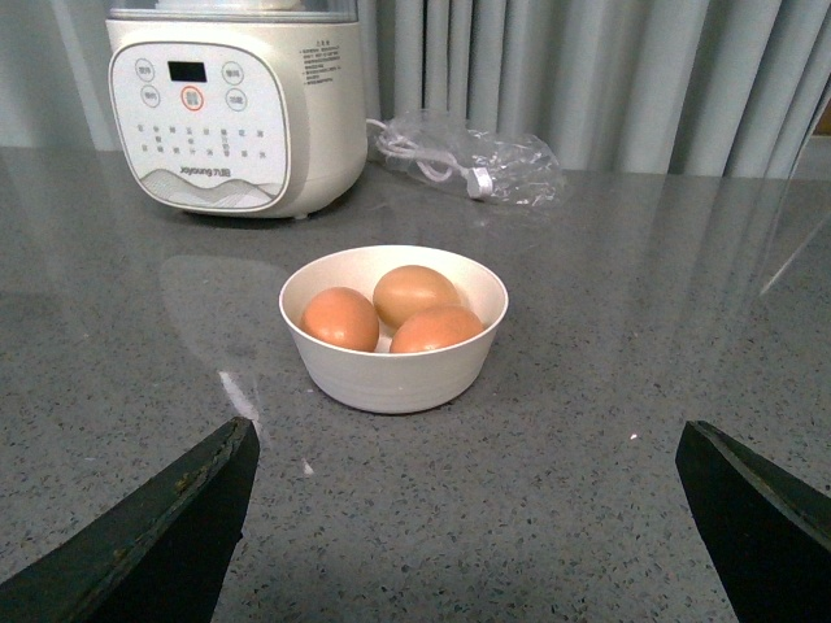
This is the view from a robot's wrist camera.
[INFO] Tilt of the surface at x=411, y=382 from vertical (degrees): 14
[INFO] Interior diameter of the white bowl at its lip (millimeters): 111
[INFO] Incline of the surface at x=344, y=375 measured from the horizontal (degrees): 74
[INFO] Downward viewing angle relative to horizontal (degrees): 30
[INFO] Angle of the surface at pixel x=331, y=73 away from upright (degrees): 4
